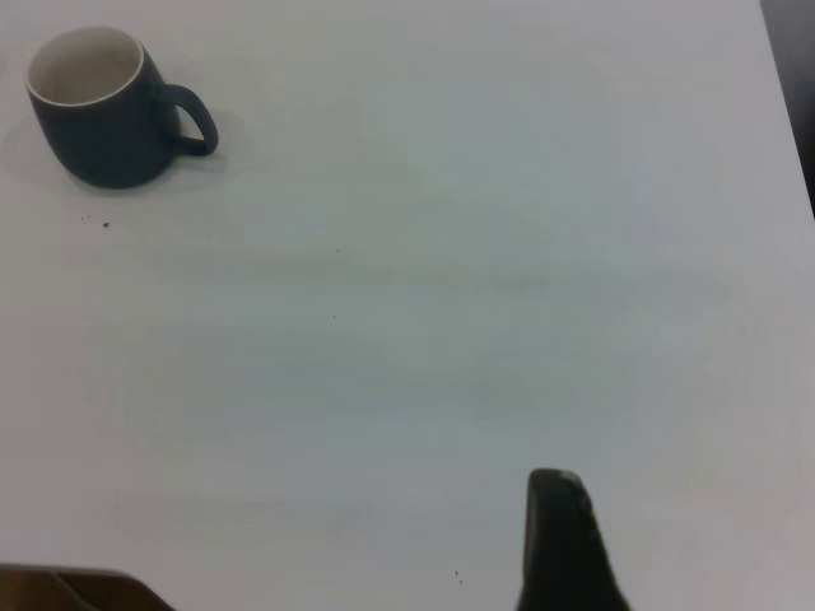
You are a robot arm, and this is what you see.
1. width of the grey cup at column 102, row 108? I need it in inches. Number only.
3.5
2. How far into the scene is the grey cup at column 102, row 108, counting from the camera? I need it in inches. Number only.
20.5
